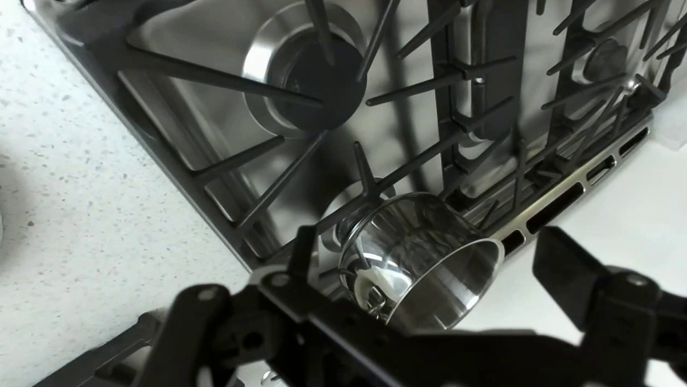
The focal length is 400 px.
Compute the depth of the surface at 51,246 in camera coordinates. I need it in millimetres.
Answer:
about 321 mm
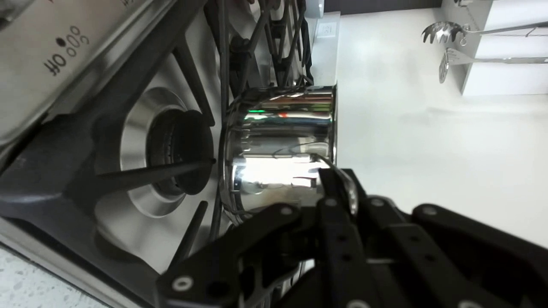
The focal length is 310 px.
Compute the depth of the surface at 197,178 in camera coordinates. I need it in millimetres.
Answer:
about 331 mm
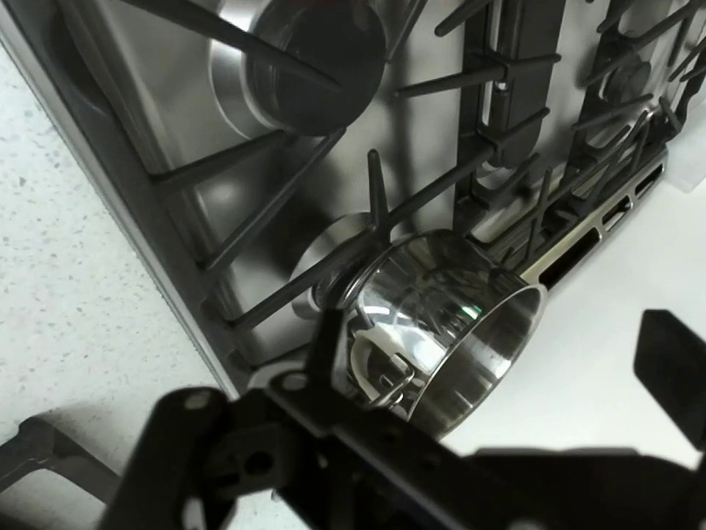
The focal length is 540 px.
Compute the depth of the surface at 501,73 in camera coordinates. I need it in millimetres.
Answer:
about 400 mm
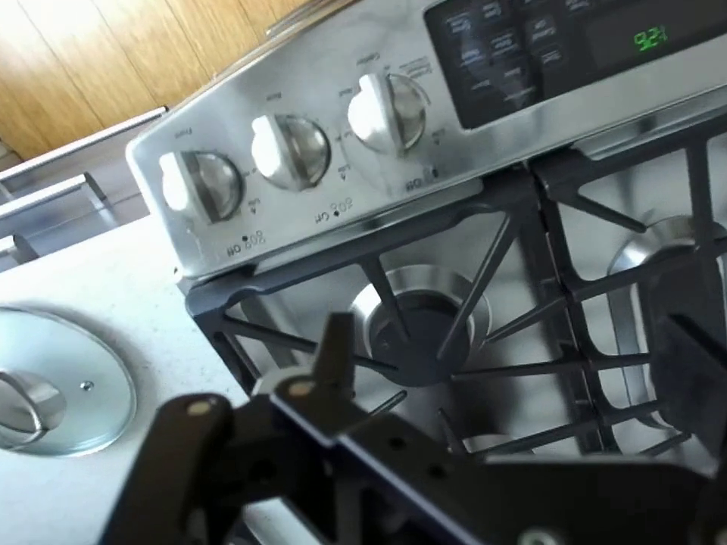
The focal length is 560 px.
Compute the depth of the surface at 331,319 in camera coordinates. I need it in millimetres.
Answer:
about 153 mm
